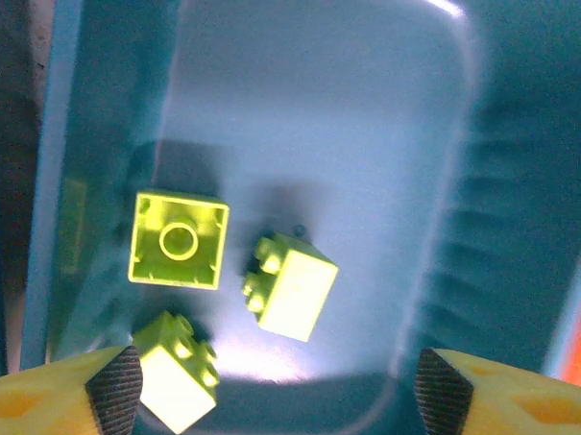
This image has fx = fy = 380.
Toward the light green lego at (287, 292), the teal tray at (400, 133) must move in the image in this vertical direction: down.
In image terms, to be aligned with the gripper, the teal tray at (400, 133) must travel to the left.
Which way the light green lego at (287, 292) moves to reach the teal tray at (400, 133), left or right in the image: right.
